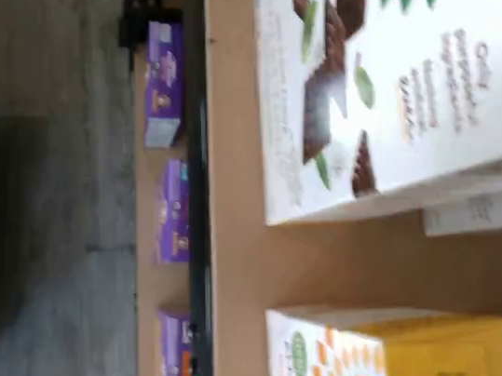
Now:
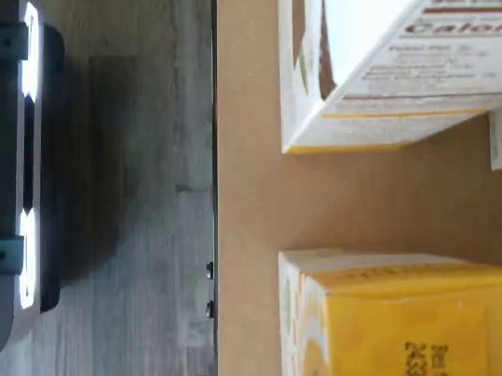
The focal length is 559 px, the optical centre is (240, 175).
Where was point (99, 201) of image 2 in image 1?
[2, 264]
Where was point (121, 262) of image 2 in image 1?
[26, 328]
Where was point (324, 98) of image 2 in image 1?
[357, 196]
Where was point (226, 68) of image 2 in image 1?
[219, 154]
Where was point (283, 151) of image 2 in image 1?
[269, 223]
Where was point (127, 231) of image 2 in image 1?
[32, 295]
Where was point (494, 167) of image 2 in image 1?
[428, 233]
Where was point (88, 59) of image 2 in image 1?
out of view
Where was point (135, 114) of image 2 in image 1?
[43, 175]
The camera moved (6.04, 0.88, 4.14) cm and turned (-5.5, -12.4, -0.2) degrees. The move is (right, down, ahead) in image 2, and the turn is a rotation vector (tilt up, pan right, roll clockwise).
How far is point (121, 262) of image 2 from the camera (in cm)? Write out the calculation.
Match in image 1: (26, 328)
Lens distortion: small
With the camera's turn undone = (26, 328) rotated by (5.5, 12.4, 0.2) degrees = (159, 264)
Parallax in x = 159 − 121 = 38 px
Pixels from centre = 159 − 240 = -81 px
Depth = (focal length × move right − pixels from centre × move ahead) ÷ parallax = (559 × 6.04 − (-81) × 4.14) ÷ 38 = (3376.36 − (-335.34)) ÷ 38 = 3711.7 ÷ 38 = 97.7 cm
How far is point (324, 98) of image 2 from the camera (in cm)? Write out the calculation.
Match in image 1: (357, 196)
Lens distortion: small
With the camera's turn undone = (357, 196) rotated by (5.5, 12.4, 0.2) degrees = (492, 142)
Parallax in x = 492 − 324 = 168 px
Pixels from centre = 492 − 240 = 252 px
Depth = (focal length × move right − pixels from centre × move ahead) ÷ parallax = (559 × 6.04 − 252 × 4.14) ÷ 168 = (3376.36 − 1043.28) ÷ 168 = 2333.08 ÷ 168 = 13.9 cm
